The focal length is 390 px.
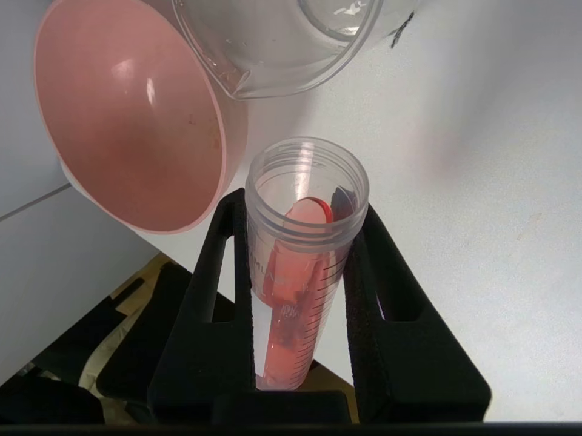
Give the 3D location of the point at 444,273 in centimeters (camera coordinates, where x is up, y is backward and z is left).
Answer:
(-3.8, -27.7, -10.5)

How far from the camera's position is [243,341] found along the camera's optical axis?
0.07 m

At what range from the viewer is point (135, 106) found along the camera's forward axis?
286 mm

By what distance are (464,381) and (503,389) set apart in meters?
0.28

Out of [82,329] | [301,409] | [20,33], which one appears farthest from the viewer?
[82,329]

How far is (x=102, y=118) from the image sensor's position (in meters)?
0.28

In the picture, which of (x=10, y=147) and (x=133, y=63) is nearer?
(x=133, y=63)

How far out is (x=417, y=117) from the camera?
9.29 inches

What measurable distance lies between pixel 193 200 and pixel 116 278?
56.0 centimetres

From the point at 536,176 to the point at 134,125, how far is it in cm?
26.9

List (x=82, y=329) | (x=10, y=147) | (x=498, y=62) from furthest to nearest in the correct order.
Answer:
(x=82, y=329) > (x=10, y=147) > (x=498, y=62)

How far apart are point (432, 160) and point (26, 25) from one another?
0.31 meters

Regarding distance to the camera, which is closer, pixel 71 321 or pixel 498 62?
pixel 498 62

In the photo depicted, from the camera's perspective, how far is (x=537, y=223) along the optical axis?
23.7 centimetres

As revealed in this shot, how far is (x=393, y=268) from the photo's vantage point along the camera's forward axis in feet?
0.31

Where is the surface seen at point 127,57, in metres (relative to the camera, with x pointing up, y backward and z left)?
(0.111, -0.260, 0.113)

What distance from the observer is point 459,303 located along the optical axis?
28.3 centimetres

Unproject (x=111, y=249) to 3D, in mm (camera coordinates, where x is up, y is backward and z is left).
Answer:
(-54, -636, 303)

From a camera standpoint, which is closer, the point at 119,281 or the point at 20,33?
the point at 20,33

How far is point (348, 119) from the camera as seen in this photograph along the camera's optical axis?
254mm

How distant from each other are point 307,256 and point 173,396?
50 mm

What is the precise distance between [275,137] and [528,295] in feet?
0.64

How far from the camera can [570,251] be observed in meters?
0.24
